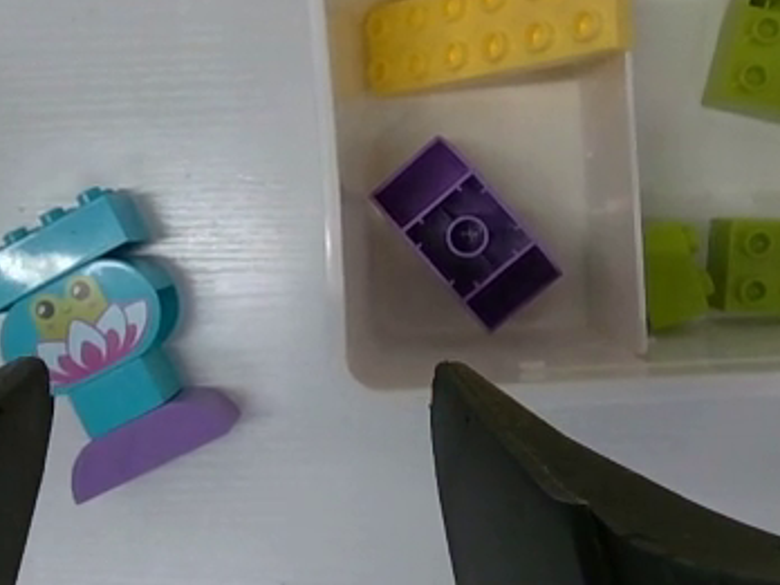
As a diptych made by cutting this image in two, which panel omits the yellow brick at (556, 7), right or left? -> Left.
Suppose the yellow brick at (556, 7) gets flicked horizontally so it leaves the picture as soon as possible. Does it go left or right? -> Right.
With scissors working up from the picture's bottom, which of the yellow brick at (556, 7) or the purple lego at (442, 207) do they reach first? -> The purple lego.
